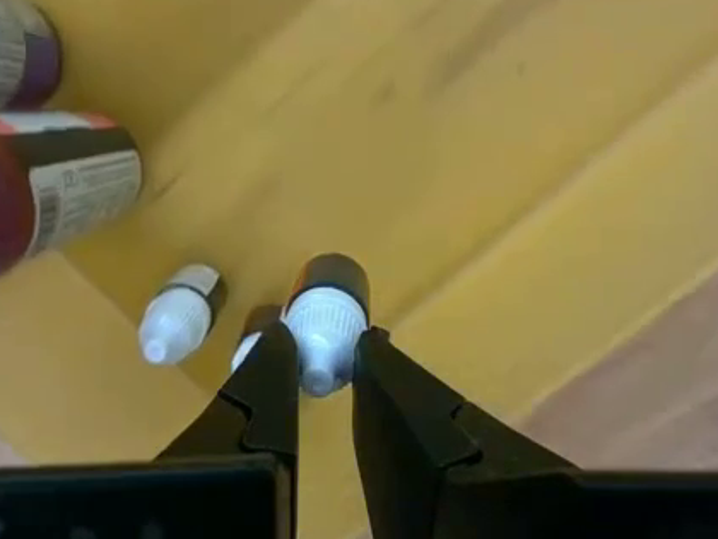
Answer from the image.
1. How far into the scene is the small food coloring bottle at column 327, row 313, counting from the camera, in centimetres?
10.1 centimetres
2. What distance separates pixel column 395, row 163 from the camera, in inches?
6.7 inches
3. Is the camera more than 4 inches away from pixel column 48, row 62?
yes
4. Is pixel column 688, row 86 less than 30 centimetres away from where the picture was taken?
yes
